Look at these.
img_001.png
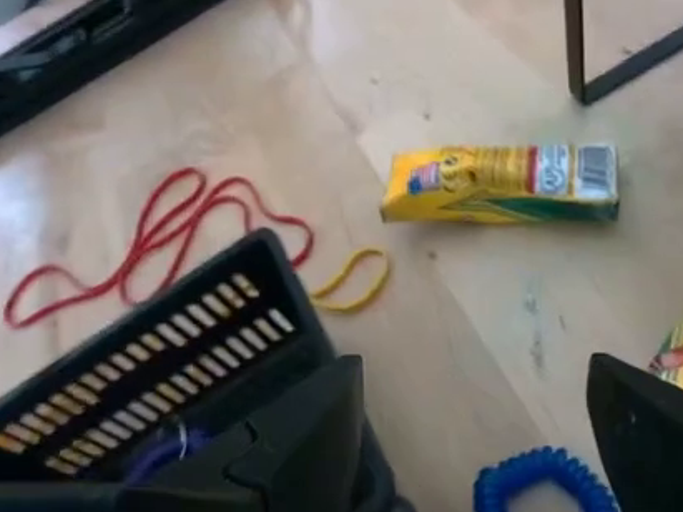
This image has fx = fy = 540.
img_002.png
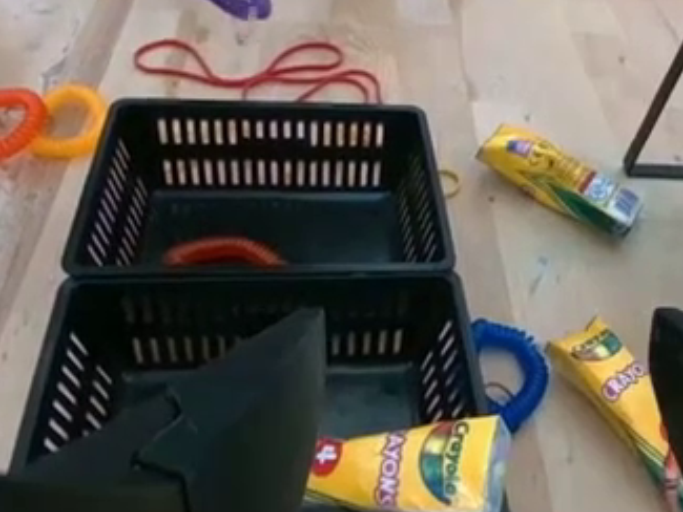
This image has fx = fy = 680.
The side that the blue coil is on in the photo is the right.
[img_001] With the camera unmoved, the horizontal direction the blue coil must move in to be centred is left.
